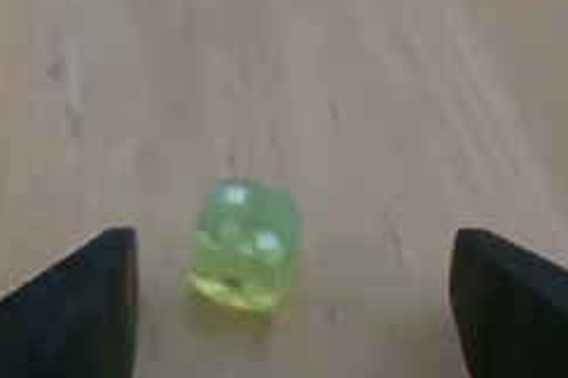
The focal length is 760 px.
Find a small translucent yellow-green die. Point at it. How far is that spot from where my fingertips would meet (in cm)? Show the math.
Where the fingertips would meet: pixel (291, 257), depth ~ 10.9 cm
Small translucent yellow-green die: pixel (246, 246), depth ~ 10.4 cm
Forward = object depth - fingertip depth = 10.4 - 10.9 = -0.5 cm
Right of the fingertips ~ -0.7 cm
Down from the fingertips ~ -0.2 cm
Straight-line distance = sqrt(forward**2 + right**2 + down**2) = sqrt((-0.5)**2 + (-0.7)**2 + (-0.2)**2) = 0.9 cm
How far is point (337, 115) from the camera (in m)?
0.137
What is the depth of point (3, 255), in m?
0.112
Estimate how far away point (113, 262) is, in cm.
9.2
